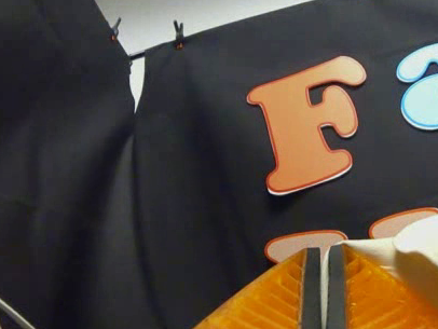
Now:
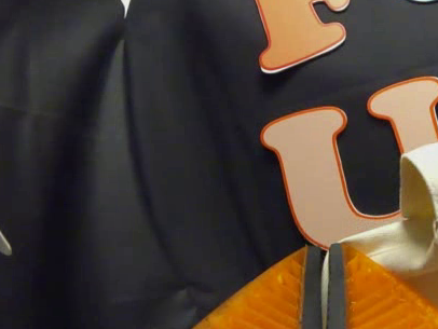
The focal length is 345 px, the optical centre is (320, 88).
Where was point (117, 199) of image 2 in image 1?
[121, 292]
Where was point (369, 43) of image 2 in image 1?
[374, 172]
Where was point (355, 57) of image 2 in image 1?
[360, 185]
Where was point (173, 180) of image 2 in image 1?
[176, 281]
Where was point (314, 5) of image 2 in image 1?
[322, 130]
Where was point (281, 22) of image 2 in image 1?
[289, 143]
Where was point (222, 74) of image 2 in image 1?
[230, 187]
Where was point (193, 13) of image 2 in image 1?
[203, 119]
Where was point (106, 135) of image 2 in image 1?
[112, 232]
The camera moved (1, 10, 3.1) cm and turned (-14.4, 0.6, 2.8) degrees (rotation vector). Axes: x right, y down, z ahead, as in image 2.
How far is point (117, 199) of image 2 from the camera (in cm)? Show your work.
Same point in image 1: (121, 292)
Lens distortion: too large to triangulate
Depth by eye ≈ 52.8 cm
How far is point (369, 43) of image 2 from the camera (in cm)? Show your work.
Same point in image 1: (374, 172)
Lens distortion: too large to triangulate
Depth by eye ≈ 60.0 cm
